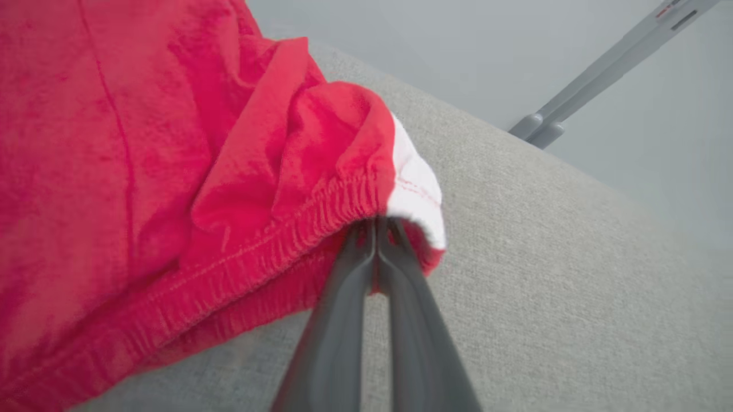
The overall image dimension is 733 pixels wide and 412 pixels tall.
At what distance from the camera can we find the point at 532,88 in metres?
0.522

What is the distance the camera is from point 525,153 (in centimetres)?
25.8

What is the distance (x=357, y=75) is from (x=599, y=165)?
0.712 m

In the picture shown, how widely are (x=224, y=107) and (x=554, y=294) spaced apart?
0.232 meters

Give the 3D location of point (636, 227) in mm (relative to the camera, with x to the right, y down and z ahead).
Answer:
(265, 30, 264)

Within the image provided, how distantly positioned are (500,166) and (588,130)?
526mm

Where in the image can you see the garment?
[144,172]

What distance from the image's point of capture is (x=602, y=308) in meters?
0.187

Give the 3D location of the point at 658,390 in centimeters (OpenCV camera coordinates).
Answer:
(19.5, 13.0, 17.1)

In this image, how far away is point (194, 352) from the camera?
0.104 meters

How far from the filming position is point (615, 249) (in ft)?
0.750

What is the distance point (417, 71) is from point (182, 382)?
0.558 meters

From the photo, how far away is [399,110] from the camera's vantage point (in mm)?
218

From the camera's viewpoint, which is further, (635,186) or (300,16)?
(635,186)

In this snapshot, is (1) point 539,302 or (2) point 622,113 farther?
(2) point 622,113

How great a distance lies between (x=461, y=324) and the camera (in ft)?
0.481

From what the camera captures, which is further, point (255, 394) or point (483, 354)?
point (483, 354)

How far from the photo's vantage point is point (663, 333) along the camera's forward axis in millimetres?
198
